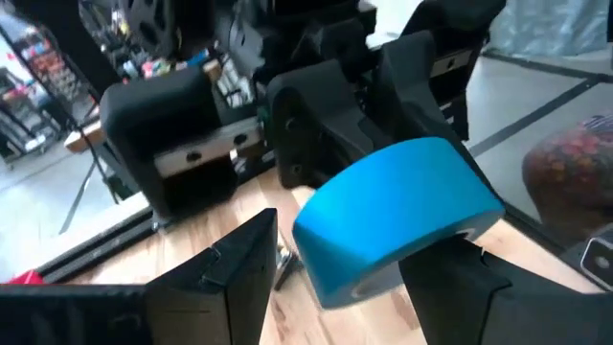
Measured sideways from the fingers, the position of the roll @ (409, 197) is 0.016 metres right.
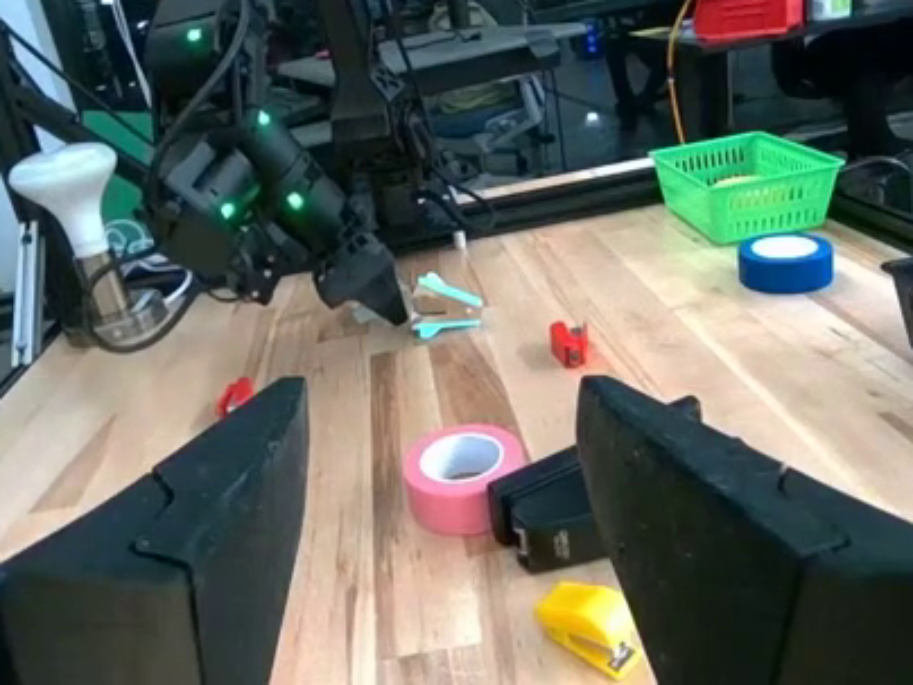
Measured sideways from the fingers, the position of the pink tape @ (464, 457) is 0.028 metres right.
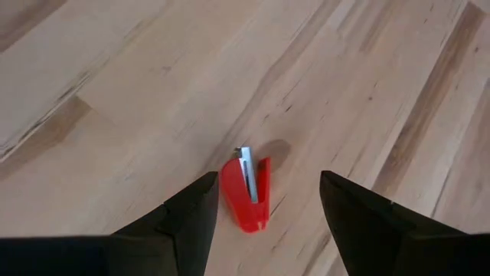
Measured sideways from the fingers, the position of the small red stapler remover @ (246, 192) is 0.013 metres left.
